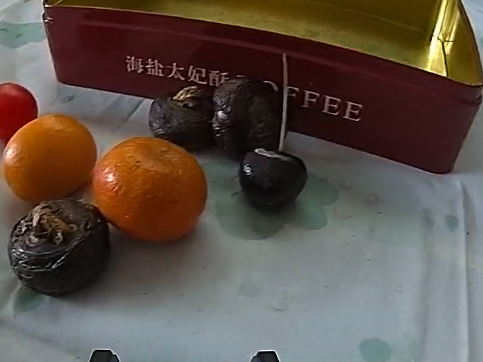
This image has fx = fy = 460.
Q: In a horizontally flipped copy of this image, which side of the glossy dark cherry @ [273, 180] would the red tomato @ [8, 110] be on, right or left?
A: right
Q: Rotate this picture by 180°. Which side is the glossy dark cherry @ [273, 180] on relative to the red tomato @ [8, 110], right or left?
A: left
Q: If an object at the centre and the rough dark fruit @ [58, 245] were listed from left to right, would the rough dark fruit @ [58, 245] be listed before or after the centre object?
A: before
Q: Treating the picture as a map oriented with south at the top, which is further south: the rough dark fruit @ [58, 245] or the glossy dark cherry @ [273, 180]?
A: the glossy dark cherry
